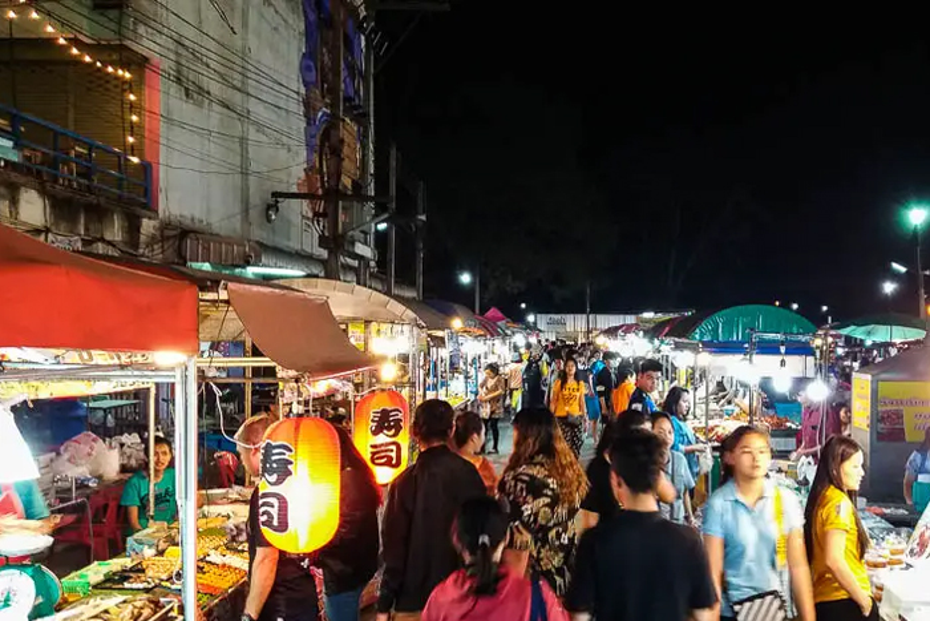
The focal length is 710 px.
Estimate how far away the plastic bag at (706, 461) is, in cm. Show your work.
Opposite edges: (703, 444), (706, 474)
Actual size ≈ 38.7 cm
Apparent size = √((706 − 703)² + (474 − 444)²) = 30 px
Distance = focal length × actual size / apparent size = 710 × 38.7 / 30 = 915.9 cm
